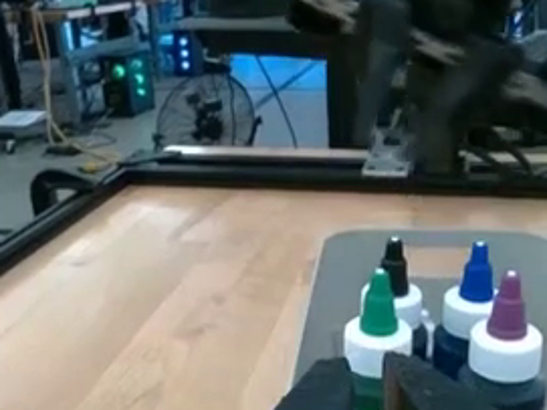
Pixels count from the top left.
The estimated depth of the spot at 73,75 from the camera is 4.16 meters.
The estimated depth of the spot at 249,55 from the camera is 1.25 meters.
The estimated depth of the spot at 7,69 from the camera is 4.14 meters.
The estimated depth of the spot at 99,148 from the camera is 3.71 meters.
The estimated depth of the spot at 41,128 from the camera is 4.00 meters.
